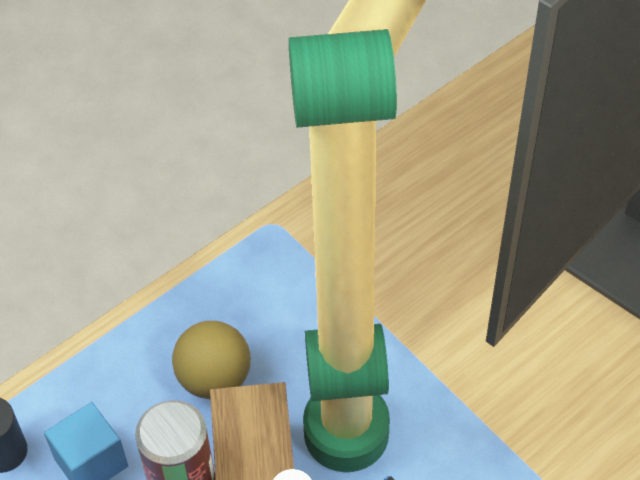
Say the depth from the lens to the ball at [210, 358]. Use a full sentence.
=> By my estimate, the ball at [210, 358] is 114.9 centimeters from the camera.
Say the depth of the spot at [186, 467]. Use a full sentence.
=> By my estimate, the spot at [186, 467] is 103.3 centimeters from the camera.
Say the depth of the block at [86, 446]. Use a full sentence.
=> By my estimate, the block at [86, 446] is 111.7 centimeters from the camera.
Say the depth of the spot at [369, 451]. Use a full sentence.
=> By my estimate, the spot at [369, 451] is 113.4 centimeters from the camera.
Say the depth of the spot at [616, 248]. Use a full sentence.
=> By my estimate, the spot at [616, 248] is 126.9 centimeters from the camera.
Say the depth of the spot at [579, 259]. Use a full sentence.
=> By my estimate, the spot at [579, 259] is 126.3 centimeters from the camera.
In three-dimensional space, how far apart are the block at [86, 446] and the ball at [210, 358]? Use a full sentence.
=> The distance from the block at [86, 446] to the ball at [210, 358] is 12.2 centimeters.
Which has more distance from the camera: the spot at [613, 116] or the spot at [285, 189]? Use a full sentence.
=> Comparing how far the spot at [285, 189] and the spot at [613, 116] are from the camera, the farther is the spot at [285, 189].
